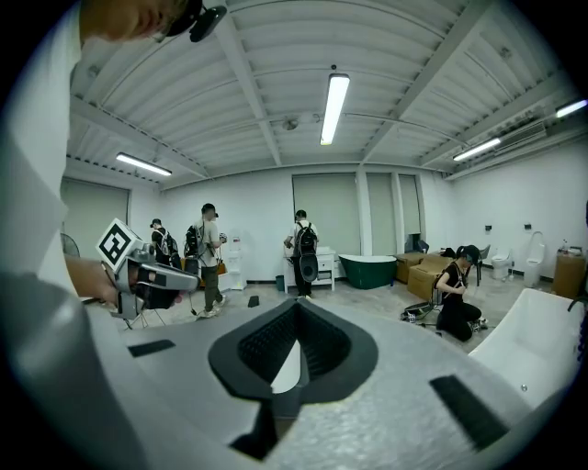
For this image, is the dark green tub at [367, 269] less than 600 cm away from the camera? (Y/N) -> Y.
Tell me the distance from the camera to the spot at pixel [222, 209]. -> Approx. 332 cm.
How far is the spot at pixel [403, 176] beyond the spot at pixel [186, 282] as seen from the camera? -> Approx. 295 cm.
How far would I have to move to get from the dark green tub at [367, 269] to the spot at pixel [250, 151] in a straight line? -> Approx. 338 cm.
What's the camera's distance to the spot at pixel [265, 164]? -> Approx. 306 cm.
